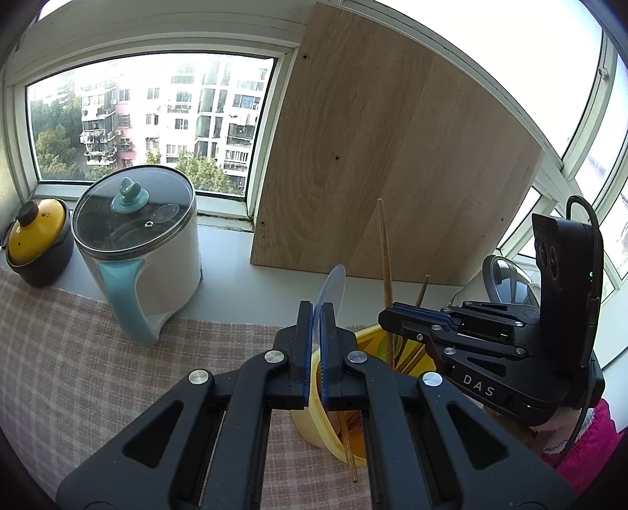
d(the white cooker seen at (157,250), the surface at (483,108)) = 49.5 cm
estimated 3D distance, the surface at (417,291) to the surface at (260,67) = 52.4 cm
the surface at (417,291) behind the white cooker seen at (157,250) (depth) = 28.4 cm
the surface at (489,379) distance to camera = 8.2 cm
nearer item, the surface at (513,291) vs the surface at (420,116) = the surface at (420,116)
the surface at (483,108) depth from viewpoint = 27.4 cm
